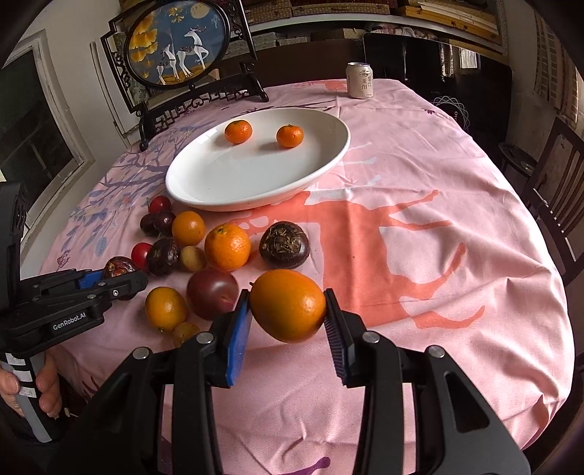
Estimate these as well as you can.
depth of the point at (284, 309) 0.098 m
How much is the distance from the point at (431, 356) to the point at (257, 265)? 0.154 m
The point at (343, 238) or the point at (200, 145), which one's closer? The point at (343, 238)
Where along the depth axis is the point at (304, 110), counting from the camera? 0.328 m
